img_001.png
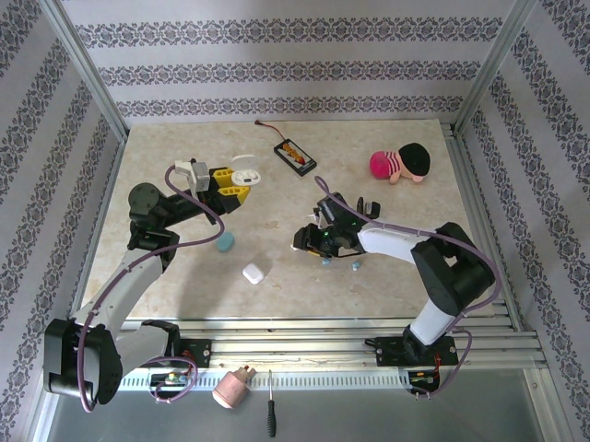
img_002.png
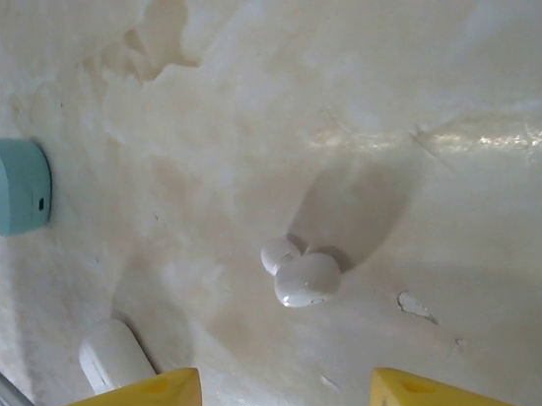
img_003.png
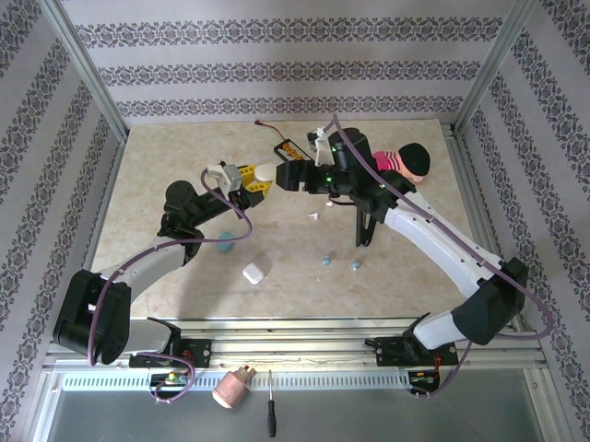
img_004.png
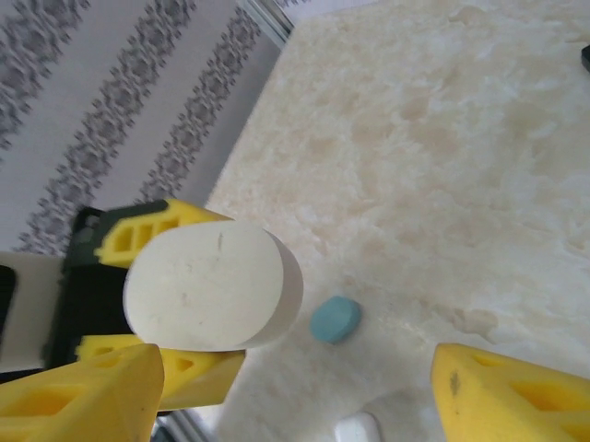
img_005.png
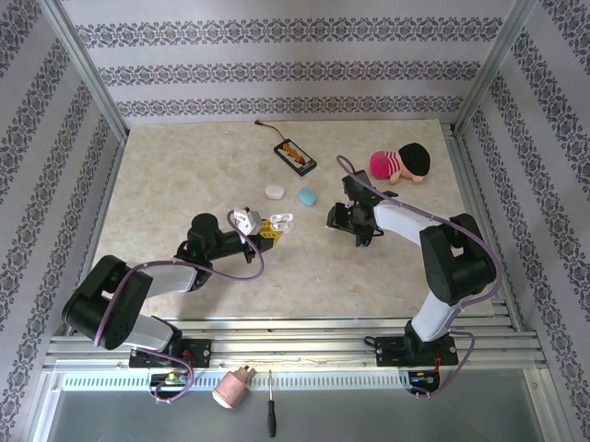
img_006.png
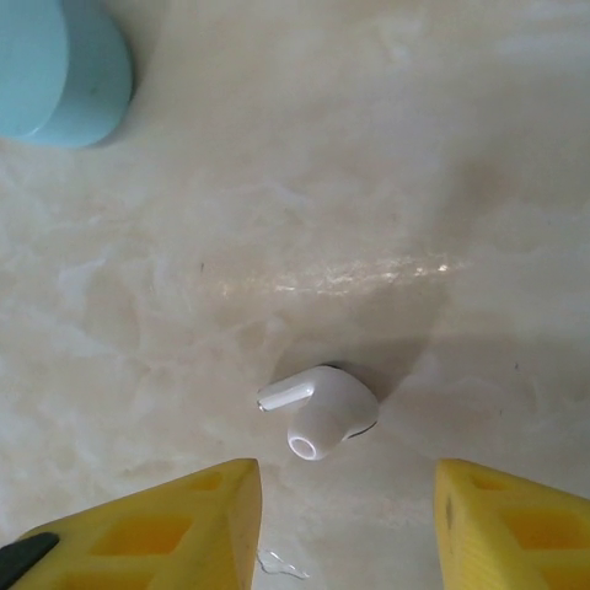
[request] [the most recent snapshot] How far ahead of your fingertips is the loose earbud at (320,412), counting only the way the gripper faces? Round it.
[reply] 2 cm.
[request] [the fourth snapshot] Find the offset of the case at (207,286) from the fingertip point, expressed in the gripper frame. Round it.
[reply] 3 cm left; 1 cm up; 3 cm forward.
